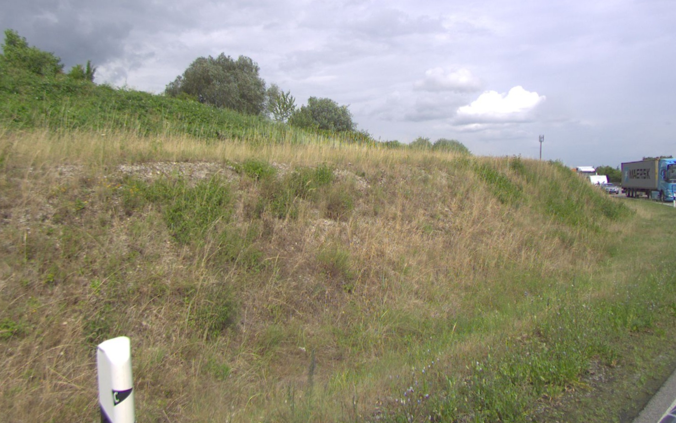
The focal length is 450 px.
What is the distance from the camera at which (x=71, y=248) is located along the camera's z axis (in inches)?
200

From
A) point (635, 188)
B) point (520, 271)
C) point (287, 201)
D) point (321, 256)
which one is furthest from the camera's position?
point (635, 188)

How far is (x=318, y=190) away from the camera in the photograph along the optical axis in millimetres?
8819

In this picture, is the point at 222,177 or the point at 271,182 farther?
the point at 271,182

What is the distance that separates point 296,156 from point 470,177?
6914 mm

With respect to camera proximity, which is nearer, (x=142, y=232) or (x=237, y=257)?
(x=142, y=232)

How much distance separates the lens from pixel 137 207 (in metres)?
6.13

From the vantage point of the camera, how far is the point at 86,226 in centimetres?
556

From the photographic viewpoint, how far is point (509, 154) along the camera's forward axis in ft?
81.9

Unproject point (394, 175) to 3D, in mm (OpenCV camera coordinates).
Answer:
(1419, -867, 11388)

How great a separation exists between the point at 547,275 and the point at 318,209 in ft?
16.6

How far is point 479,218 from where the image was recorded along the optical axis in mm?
11493

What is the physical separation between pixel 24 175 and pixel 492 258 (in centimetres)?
828

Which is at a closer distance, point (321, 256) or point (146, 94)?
point (321, 256)

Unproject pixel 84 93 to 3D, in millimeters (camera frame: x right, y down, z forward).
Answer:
(-11452, -5125, 19828)

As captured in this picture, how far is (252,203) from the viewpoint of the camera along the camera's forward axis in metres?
7.38

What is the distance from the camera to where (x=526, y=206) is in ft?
46.5

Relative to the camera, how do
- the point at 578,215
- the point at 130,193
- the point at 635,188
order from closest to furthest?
1. the point at 130,193
2. the point at 578,215
3. the point at 635,188

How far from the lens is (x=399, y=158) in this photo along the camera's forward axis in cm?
1309

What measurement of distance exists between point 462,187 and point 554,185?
29.6ft

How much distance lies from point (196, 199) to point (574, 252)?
380 inches

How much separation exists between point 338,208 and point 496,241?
4236mm

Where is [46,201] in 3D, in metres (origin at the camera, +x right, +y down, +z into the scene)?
(-3.67, -0.12, 5.55)
